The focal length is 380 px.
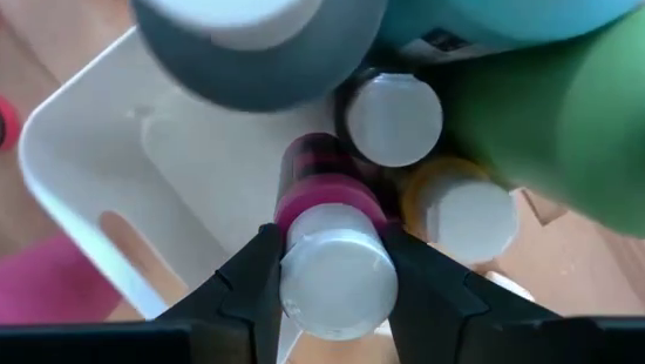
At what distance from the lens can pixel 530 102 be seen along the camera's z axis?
3.42 inches

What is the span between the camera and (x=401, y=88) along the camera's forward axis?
0.326 feet

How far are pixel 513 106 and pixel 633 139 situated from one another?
1.10 inches

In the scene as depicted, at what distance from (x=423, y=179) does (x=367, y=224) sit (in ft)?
0.130

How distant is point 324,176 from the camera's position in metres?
0.111

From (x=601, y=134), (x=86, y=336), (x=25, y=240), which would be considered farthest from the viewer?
(x=25, y=240)

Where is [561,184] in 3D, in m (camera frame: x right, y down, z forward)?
(0.051, 0.001, 0.083)

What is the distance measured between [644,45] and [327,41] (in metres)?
0.056

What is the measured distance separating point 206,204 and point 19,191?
11.5cm

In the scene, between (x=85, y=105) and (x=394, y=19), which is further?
(x=85, y=105)

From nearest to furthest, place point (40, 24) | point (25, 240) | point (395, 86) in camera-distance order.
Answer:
point (395, 86), point (40, 24), point (25, 240)

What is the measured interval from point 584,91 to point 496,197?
0.048 meters

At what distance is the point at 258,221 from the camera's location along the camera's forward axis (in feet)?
0.732

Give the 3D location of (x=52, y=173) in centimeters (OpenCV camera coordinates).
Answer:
(-10.5, -0.3, 14.2)

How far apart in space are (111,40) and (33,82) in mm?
53

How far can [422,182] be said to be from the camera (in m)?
0.124

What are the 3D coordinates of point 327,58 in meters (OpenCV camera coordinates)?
(0.001, -0.023, 0.071)

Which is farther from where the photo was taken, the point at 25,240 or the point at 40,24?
the point at 25,240

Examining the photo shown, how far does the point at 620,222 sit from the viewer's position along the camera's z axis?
81 mm

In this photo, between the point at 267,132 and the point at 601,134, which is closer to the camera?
the point at 601,134

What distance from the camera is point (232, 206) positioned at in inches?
8.68

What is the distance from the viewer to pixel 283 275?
0.085 meters

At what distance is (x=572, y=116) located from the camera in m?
0.076
